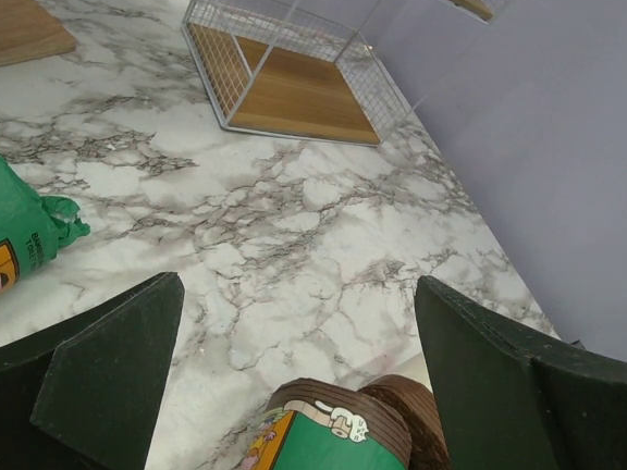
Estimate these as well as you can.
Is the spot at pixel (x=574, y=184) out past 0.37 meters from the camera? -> yes
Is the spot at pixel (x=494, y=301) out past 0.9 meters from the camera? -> no
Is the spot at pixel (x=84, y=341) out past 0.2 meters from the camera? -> no
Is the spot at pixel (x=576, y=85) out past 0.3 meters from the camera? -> yes
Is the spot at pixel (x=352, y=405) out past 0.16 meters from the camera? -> yes
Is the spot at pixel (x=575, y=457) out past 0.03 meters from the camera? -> yes
